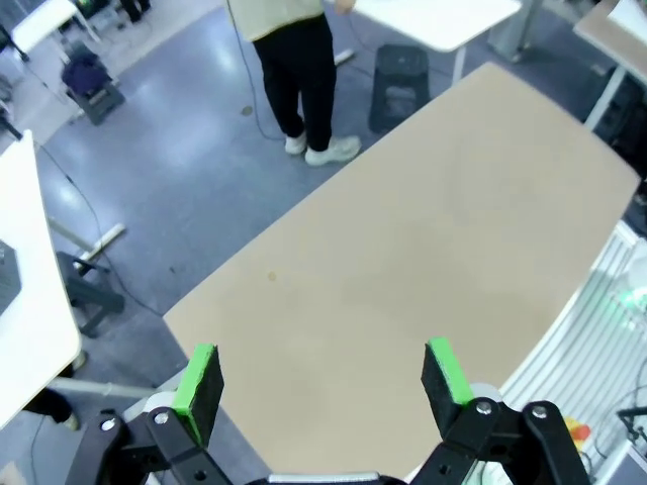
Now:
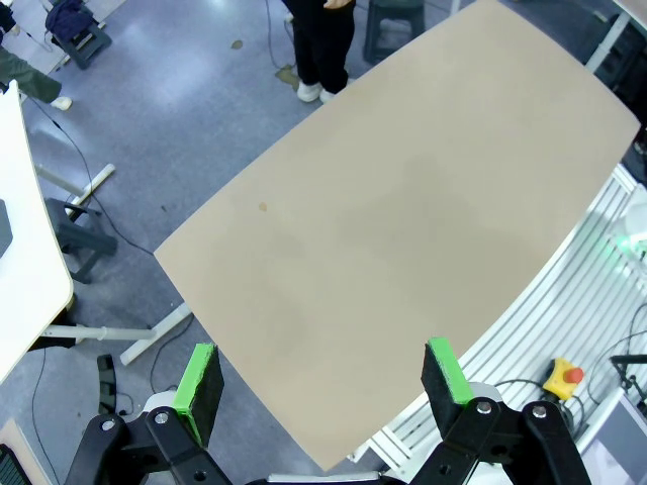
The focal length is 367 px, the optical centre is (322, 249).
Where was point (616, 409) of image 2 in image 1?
[624, 461]
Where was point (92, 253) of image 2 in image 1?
[99, 309]
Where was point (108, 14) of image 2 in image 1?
[121, 72]
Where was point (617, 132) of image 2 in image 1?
[616, 189]
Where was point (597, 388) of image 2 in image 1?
[605, 442]
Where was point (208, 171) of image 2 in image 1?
[217, 235]
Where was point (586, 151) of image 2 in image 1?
[588, 211]
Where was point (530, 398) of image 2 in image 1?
hidden
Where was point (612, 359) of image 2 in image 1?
[618, 413]
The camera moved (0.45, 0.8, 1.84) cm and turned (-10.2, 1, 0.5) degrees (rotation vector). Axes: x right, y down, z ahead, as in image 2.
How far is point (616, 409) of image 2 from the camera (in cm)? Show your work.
Same point in image 1: (624, 461)
Lens distortion: too large to triangulate
Depth ≈ 63.2 cm
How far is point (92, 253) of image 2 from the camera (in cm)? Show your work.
Same point in image 1: (99, 309)
Lens distortion: too large to triangulate
Depth ≈ 178.9 cm
